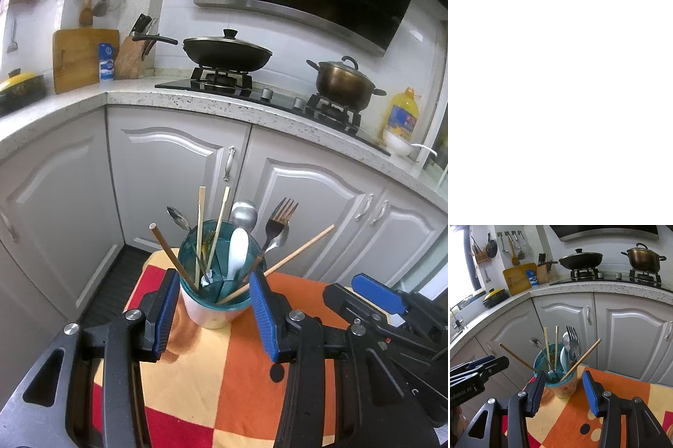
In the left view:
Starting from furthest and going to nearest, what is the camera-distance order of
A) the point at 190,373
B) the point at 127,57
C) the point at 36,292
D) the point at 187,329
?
the point at 127,57
the point at 36,292
the point at 187,329
the point at 190,373

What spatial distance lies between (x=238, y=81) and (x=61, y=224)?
0.803m

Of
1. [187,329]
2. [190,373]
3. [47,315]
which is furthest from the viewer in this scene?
[47,315]

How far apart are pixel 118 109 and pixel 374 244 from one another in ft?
3.254

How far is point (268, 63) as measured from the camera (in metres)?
0.788

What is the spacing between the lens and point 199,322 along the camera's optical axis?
312 mm

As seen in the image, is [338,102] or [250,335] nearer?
[250,335]

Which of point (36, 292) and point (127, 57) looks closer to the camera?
point (36, 292)

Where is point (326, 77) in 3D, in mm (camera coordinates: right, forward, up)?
(370, 553, 517)

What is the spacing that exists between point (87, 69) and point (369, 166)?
107.9 centimetres

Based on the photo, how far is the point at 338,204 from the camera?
0.592 m

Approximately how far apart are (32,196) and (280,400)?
2.159 ft

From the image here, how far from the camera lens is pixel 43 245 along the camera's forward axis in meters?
0.421

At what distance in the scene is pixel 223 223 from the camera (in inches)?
11.97

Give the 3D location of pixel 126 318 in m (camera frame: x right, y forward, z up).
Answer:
(-0.039, 0.074, -0.038)

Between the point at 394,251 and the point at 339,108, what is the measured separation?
61.2 centimetres

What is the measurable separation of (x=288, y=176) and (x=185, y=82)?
0.501 metres

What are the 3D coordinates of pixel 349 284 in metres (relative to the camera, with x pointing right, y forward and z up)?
(0.580, 0.828, -0.273)

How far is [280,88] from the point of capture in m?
0.858

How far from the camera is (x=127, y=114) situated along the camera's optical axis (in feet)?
1.728

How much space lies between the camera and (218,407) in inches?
8.94

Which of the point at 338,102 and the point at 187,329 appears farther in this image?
the point at 338,102

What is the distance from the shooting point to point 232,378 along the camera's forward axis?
0.266 metres
